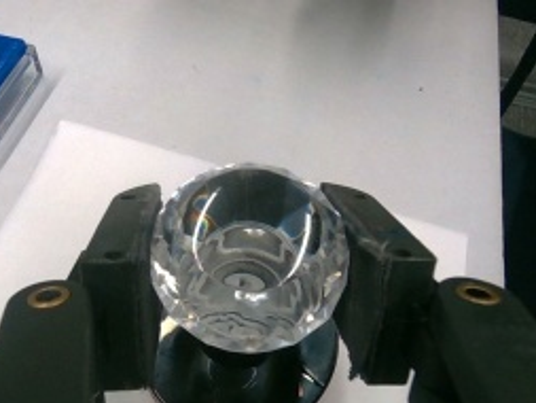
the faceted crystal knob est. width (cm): 3.9
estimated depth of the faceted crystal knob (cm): 9.7
